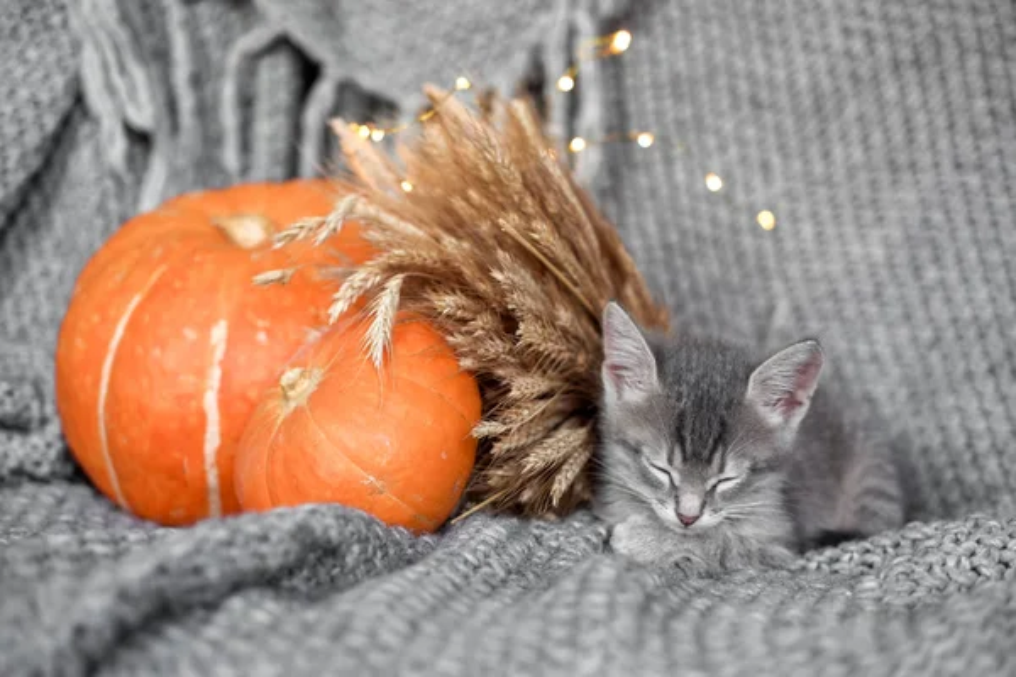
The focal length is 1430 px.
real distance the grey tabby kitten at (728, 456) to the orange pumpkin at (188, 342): 24.7 cm
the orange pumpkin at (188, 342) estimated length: 16.1 cm
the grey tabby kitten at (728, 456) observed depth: 64.0 cm
